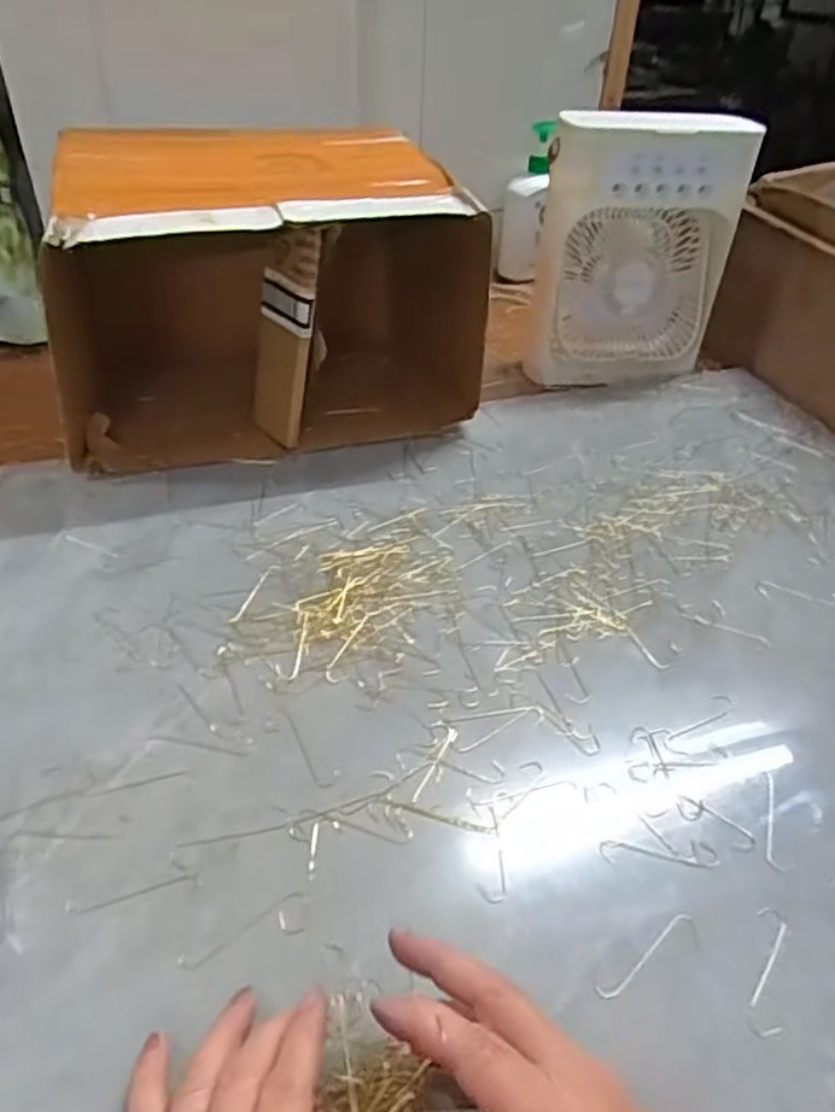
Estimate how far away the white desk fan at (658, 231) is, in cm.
81.0
